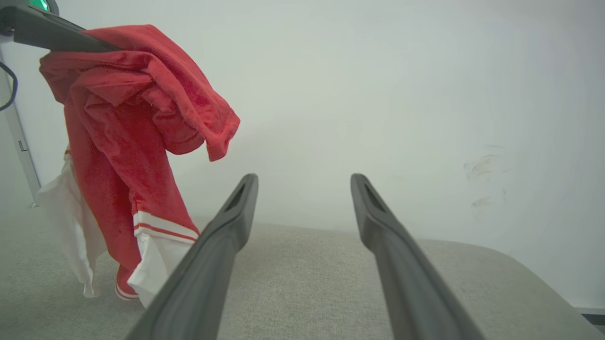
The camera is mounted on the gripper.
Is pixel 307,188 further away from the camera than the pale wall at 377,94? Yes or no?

yes

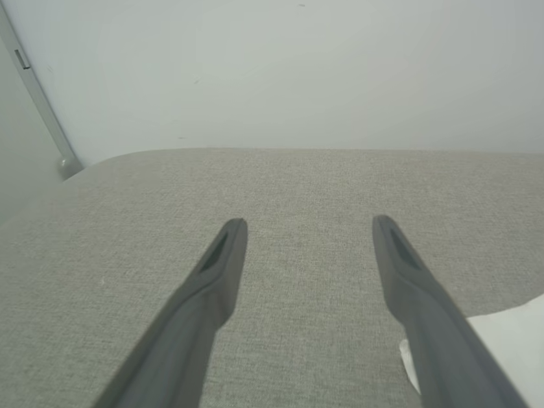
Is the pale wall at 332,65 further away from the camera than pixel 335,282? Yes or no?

yes

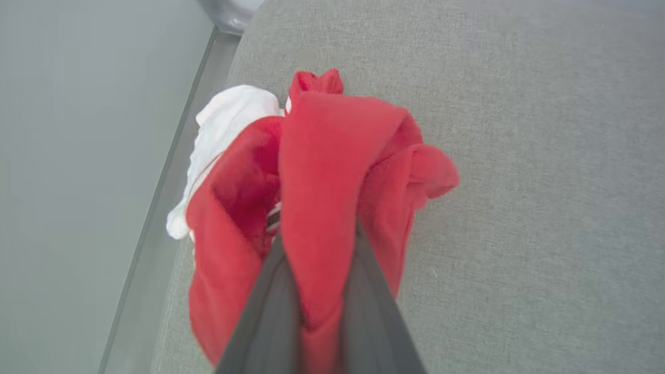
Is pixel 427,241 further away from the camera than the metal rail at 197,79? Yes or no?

no

